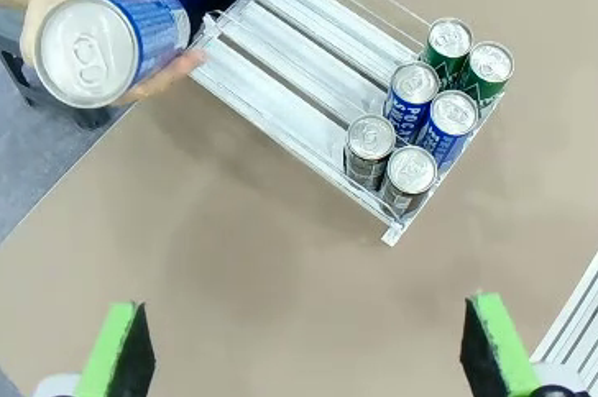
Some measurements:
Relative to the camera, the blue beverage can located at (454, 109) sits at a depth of 60.6 cm.
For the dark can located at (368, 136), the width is 4.4 cm.
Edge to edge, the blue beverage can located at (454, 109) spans 4.5 cm.
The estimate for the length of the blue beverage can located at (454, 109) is 7.6 cm.
